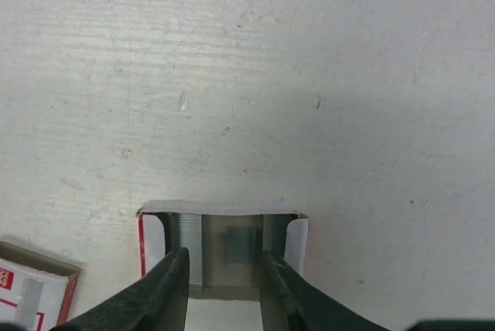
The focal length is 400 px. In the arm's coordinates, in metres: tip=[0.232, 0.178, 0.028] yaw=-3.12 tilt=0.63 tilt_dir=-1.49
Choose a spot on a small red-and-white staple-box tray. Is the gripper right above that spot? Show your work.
Small red-and-white staple-box tray: pixel (222, 239)
Spot straight below the gripper: (226, 241)
Error right in the image ≈ -0.002 m
Error up in the image ≈ 0.000 m
Image right, in the arm's axes = (cos(yaw), sin(yaw)) = (cos(-3.12), sin(-3.12)) = (-1.000, -0.022)
Image up, in the arm's axes = (-sin(yaw), cos(yaw)) = (0.022, -1.000)
Move = error right × image right + error up × image up = -0.002 × (-1.000, -0.022) + 0.000 × (0.022, -1.000) = (0.002, 0.000) m
Goal = tip + move = (0.232, 0.178) + (0.002, 0.000) = (0.234, 0.178) m
Distance to move = √(0.002² + 0.000²) = 0.002 m
Lined up (within 0.02 m)? 0.002 < 0.02, so yes
